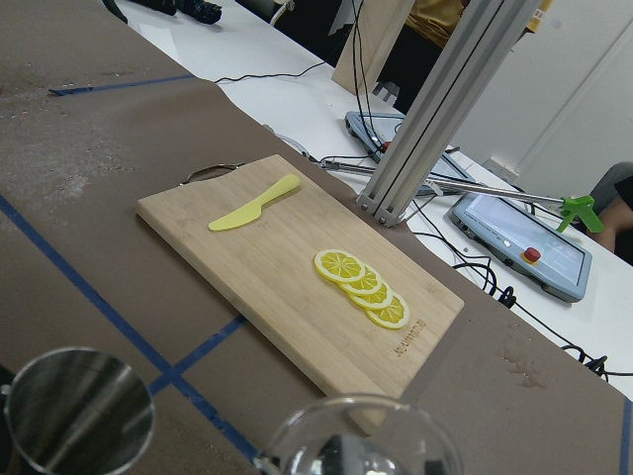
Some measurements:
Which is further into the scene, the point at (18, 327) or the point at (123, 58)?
point at (123, 58)
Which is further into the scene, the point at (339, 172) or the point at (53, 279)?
point at (339, 172)
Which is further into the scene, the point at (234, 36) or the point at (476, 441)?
point at (234, 36)
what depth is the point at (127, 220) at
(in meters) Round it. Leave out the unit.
0.48
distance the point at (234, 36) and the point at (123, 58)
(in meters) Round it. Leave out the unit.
0.62
